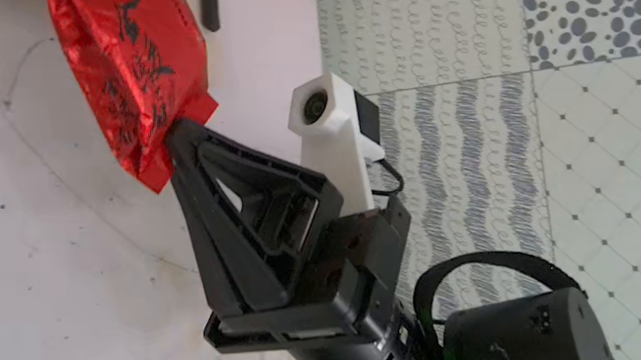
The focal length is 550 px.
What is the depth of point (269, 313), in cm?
22.7
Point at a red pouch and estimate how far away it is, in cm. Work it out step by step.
Location: (126, 26)
Edges: (71, 66), (191, 14)
Size in the image = √((191 − 71)² + (66 − 14)²) = 131 px
True size ≈ 4.9 cm
Distance from the camera = focal length × true size ÷ size in the image = 550 × 4.9 ÷ 131 = 20.6 cm
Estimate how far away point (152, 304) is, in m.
0.394
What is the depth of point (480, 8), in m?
0.745
